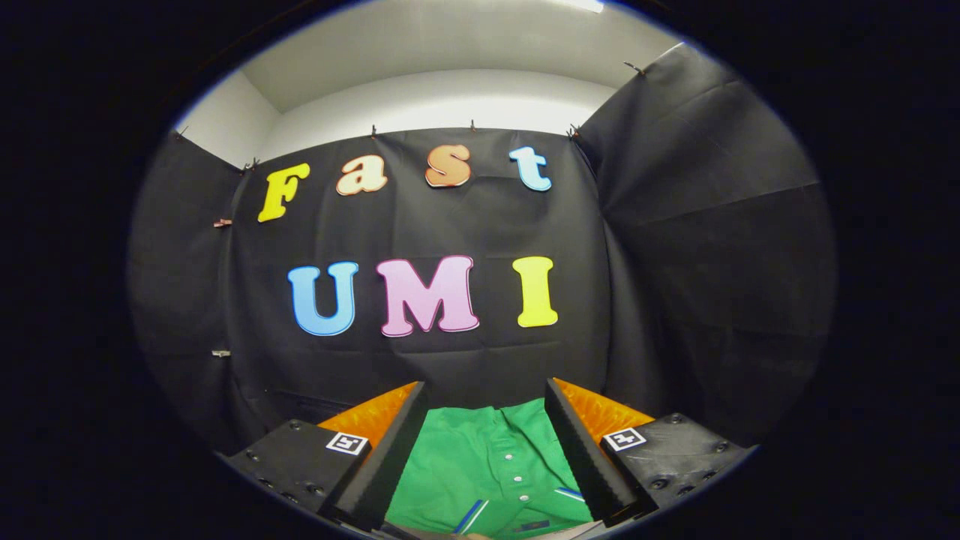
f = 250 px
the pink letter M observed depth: 885 mm
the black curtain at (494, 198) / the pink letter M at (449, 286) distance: 457 mm
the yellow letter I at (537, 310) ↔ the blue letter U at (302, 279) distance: 953 mm
